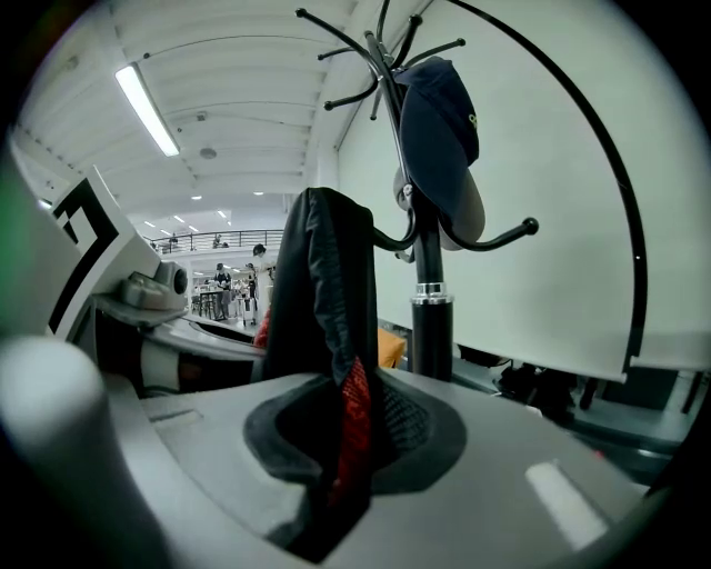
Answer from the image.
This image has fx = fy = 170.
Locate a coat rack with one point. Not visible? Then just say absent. (432, 328)
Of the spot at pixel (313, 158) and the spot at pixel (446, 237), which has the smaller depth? The spot at pixel (446, 237) is nearer.
